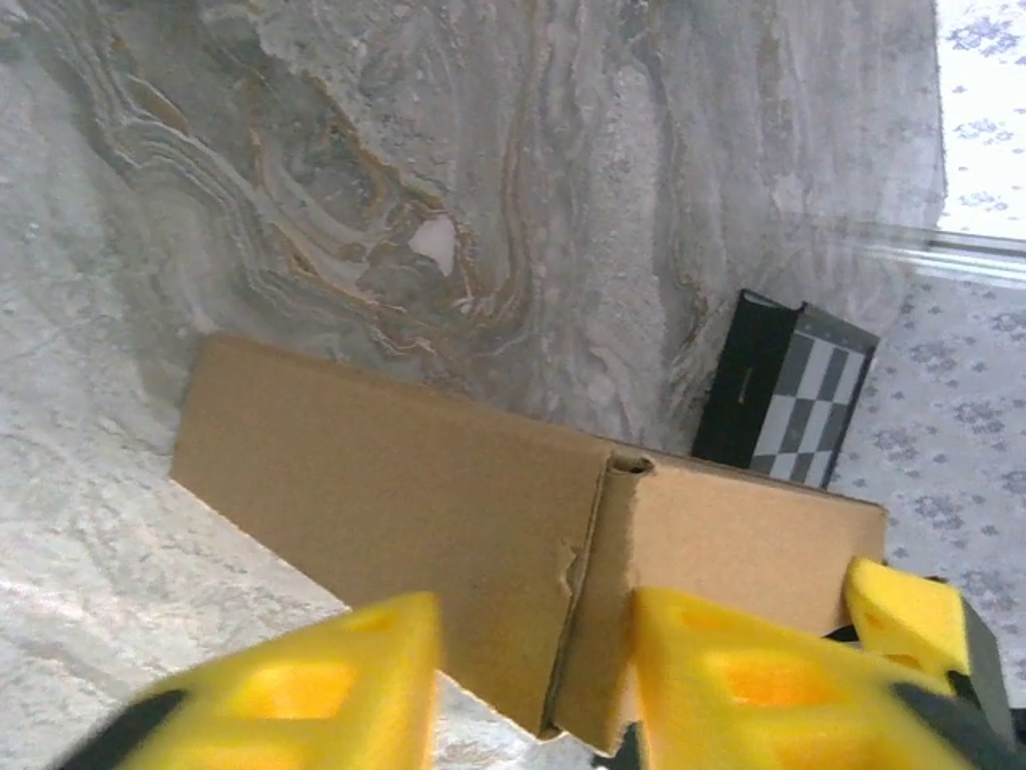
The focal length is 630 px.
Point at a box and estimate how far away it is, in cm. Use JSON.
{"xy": [382, 485], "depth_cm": 11.3}
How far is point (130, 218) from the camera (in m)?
0.156
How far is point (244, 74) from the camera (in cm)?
16.4
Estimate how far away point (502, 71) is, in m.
0.222
